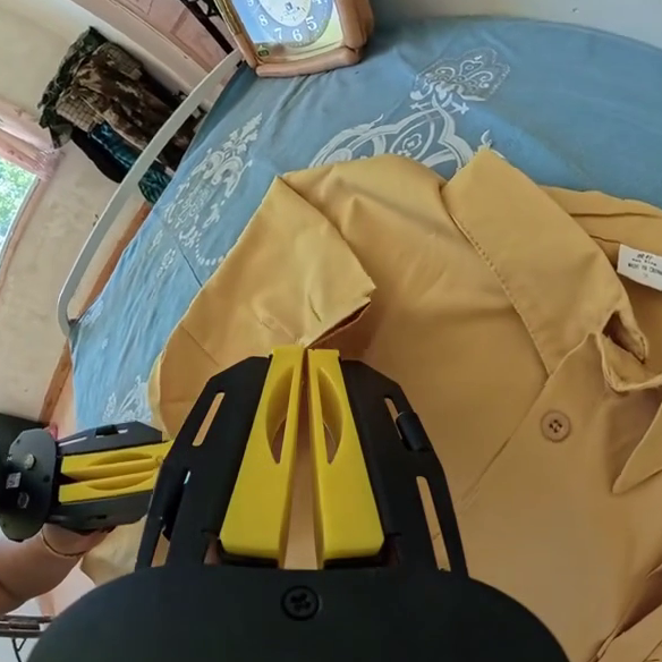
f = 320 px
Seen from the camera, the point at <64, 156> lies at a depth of 1991 mm.
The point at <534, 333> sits 169 mm from the camera.
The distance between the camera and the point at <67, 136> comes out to 1526 mm.
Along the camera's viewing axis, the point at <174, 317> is 476 mm out.
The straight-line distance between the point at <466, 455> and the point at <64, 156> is 3503 mm.
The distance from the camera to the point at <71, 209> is 2299 mm.
